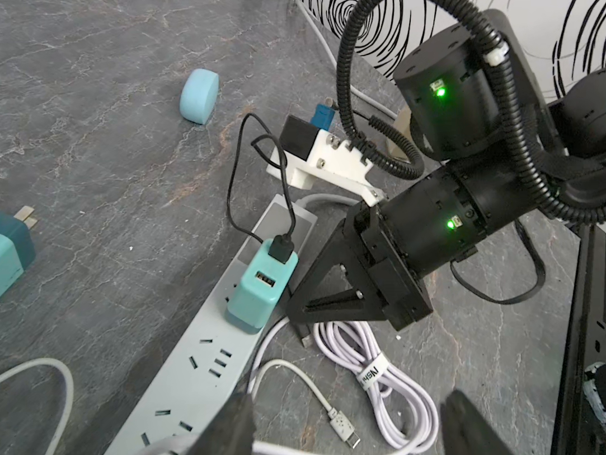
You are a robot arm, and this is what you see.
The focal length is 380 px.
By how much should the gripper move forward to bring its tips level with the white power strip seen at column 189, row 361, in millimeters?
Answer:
Approx. 96 mm
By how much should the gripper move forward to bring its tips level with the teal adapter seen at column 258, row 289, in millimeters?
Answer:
Approx. 111 mm
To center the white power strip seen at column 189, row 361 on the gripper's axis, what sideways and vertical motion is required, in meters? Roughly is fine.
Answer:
0.09 m to the left / 0.10 m down
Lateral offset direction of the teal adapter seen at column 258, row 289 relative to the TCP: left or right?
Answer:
Left
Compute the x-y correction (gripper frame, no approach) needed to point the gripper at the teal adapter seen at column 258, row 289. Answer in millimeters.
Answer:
51 mm to the left / 63 mm down
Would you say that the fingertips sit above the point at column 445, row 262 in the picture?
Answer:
No
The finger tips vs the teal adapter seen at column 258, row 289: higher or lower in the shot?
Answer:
Lower
